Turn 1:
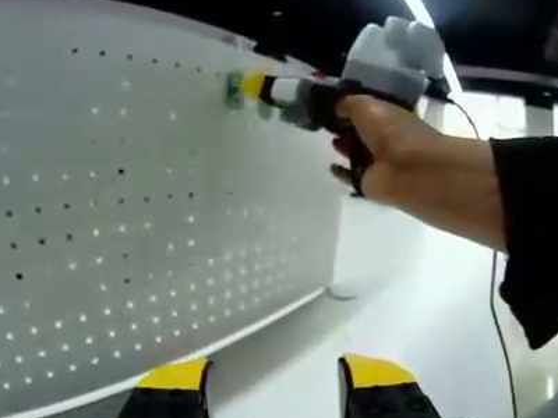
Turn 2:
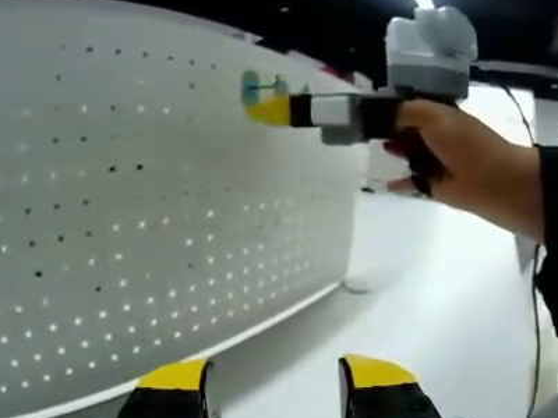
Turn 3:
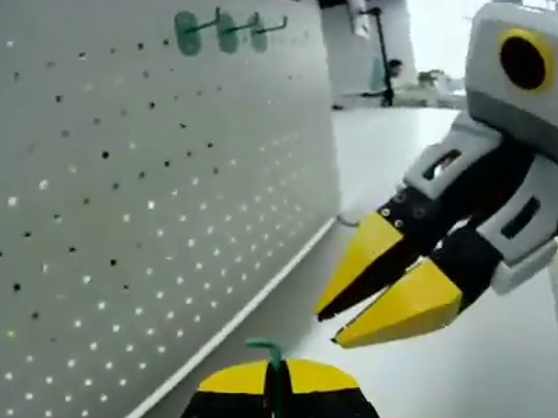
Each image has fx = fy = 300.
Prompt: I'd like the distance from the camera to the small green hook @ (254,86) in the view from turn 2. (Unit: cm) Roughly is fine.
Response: 32 cm.

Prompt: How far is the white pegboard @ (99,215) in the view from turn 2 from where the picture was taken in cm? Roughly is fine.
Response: 22 cm.

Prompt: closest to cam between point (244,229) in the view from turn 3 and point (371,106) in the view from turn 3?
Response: Point (244,229) in the view from turn 3.

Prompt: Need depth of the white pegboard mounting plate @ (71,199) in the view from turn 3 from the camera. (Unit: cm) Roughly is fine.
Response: 17 cm.

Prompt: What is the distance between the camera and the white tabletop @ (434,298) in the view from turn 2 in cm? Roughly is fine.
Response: 48 cm.

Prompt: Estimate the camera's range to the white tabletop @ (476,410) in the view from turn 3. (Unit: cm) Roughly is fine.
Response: 17 cm.

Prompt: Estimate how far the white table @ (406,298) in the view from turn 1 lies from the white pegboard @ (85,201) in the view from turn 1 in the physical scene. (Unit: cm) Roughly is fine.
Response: 54 cm.

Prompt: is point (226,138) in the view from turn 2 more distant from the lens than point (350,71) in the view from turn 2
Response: No.

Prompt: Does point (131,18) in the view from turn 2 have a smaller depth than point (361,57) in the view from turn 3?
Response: Yes.

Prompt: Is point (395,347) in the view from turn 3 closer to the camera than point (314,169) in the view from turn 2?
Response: Yes.

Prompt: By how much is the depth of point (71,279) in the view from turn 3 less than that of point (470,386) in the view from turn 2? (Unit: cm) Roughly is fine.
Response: 8 cm.

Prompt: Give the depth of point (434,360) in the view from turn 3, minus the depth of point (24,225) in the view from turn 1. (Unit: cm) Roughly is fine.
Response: 7 cm.

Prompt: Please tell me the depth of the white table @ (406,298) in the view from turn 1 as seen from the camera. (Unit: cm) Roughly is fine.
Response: 52 cm.

